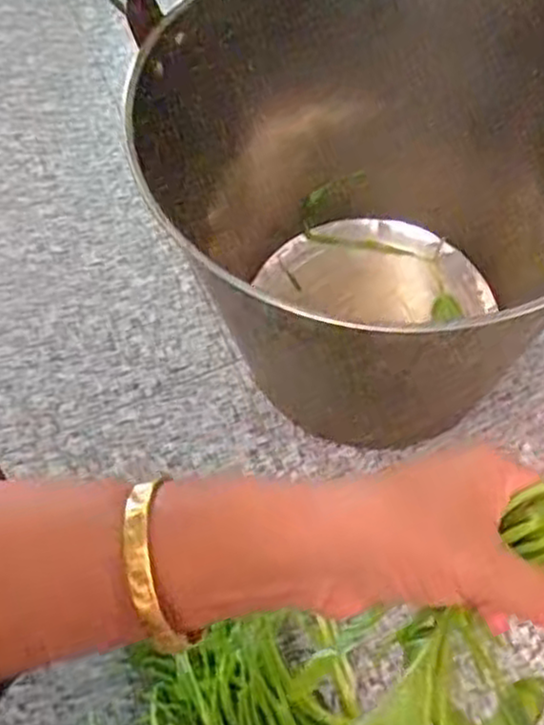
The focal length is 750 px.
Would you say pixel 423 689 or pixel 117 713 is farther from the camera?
pixel 117 713

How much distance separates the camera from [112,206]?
783 mm

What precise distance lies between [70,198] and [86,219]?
3.7cm

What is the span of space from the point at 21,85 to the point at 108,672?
65.2 centimetres

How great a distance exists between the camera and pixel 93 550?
0.872 ft

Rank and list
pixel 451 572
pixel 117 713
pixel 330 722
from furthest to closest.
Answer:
1. pixel 117 713
2. pixel 330 722
3. pixel 451 572

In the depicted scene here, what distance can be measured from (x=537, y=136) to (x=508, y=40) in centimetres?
10.4

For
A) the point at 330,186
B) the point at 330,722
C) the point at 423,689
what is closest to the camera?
the point at 423,689

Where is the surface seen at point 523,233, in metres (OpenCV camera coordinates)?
(0.257, -0.132, 0.741)

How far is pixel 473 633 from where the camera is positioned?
1.091ft

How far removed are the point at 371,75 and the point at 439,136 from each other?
0.102m

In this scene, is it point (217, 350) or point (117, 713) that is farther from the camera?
point (217, 350)

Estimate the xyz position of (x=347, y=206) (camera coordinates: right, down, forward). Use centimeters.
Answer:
(7.6, -15.9, 74.1)

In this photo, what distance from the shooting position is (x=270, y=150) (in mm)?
675

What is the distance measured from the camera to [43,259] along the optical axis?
75.8cm

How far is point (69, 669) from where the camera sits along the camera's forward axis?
57.7cm

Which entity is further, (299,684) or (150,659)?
(150,659)

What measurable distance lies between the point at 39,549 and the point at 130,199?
57.7cm

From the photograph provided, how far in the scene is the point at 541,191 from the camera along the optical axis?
69.7 cm

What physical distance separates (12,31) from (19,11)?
0.129ft

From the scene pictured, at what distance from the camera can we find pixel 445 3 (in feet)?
1.862

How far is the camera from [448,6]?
1.872 feet

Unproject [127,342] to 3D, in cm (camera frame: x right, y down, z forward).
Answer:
(-13.4, -2.1, 71.3)
